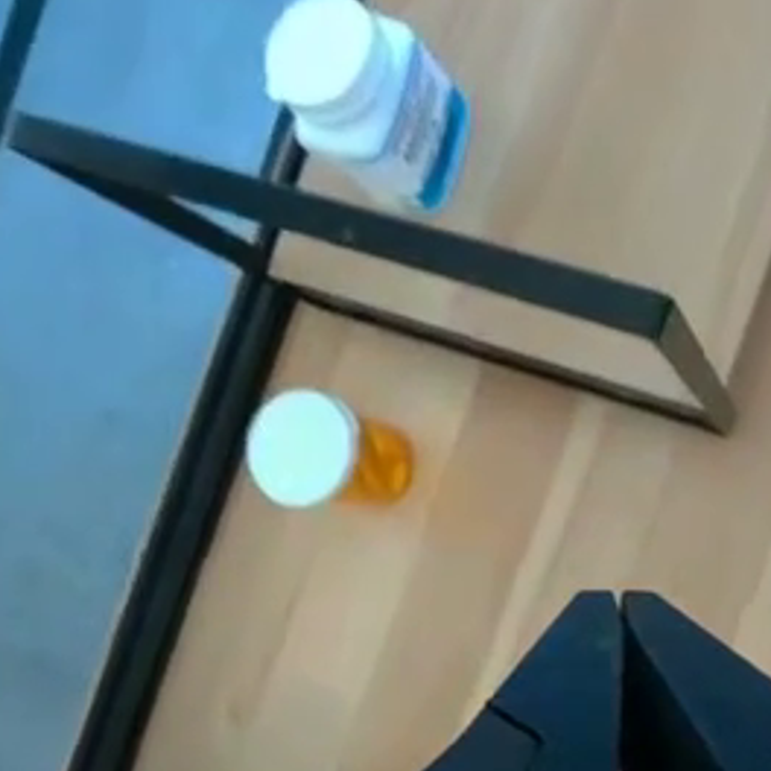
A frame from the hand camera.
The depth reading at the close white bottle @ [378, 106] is 31 cm.
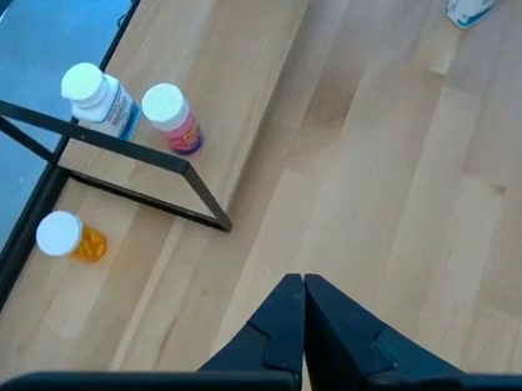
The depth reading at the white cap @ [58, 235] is 40 cm.
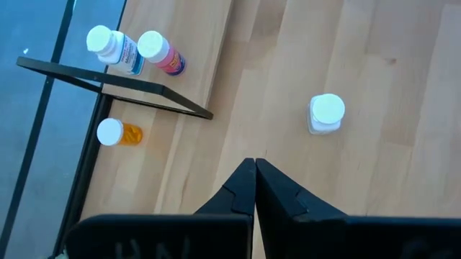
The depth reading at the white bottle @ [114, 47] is 33 cm.
